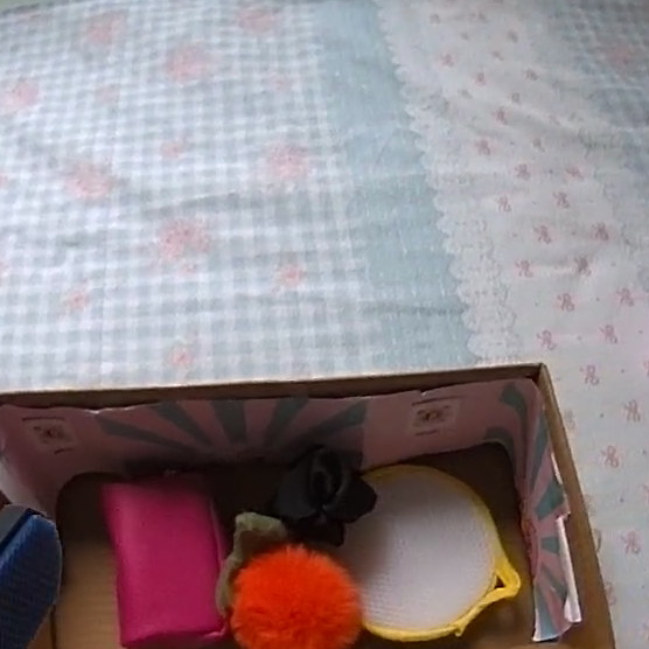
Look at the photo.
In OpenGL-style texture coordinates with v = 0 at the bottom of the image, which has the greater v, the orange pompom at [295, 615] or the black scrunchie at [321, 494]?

the black scrunchie

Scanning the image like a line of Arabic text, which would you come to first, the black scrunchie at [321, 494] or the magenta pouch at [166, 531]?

the black scrunchie

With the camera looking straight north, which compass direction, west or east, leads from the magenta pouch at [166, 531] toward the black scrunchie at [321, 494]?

east

